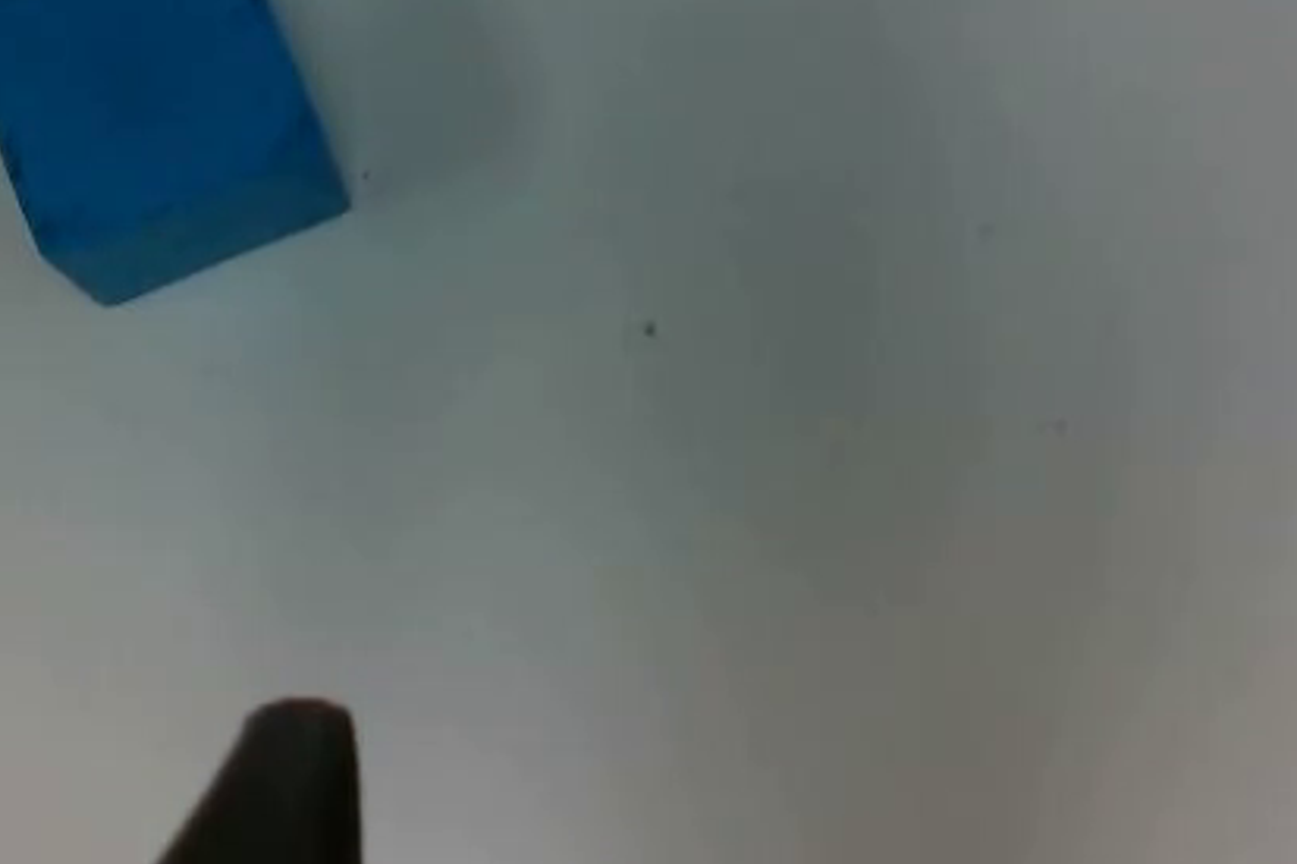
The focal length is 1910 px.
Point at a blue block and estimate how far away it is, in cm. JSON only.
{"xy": [152, 120], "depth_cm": 30.7}
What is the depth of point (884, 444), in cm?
34.3
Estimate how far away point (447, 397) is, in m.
0.35
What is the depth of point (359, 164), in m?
0.36
